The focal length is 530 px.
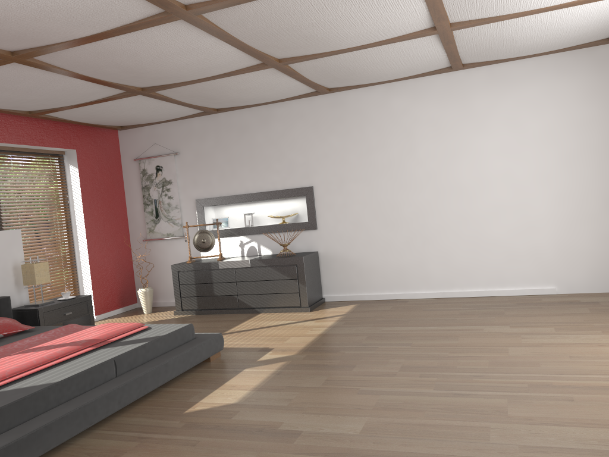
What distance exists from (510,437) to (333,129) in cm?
427

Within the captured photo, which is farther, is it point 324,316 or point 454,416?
point 324,316

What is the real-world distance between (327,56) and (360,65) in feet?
1.25

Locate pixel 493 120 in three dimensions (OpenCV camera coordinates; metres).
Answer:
(1.96, -1.12, 5.47)

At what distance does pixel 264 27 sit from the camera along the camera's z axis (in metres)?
3.50

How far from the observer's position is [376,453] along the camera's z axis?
237 centimetres

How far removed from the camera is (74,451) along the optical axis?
271 centimetres

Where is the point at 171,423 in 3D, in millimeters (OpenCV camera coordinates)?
(-748, 1096, 2967)

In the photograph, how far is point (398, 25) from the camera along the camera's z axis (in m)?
3.76

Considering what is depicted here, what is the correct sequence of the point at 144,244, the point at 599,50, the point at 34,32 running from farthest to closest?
the point at 144,244, the point at 599,50, the point at 34,32

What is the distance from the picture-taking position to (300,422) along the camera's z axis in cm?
280

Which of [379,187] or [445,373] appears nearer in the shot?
[445,373]

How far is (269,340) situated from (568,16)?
350cm

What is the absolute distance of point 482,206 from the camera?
557 cm

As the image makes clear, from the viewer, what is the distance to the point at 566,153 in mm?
5257

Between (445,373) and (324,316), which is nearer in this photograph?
(445,373)

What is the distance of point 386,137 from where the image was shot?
5.87 metres

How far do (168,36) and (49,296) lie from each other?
3.91 metres

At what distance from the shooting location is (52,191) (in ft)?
20.4

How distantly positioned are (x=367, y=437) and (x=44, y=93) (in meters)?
3.88

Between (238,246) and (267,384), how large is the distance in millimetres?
3294

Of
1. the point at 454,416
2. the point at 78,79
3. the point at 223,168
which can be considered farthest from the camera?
the point at 223,168

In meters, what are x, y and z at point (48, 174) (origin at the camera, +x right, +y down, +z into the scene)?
(-3.00, -0.63, 6.17)
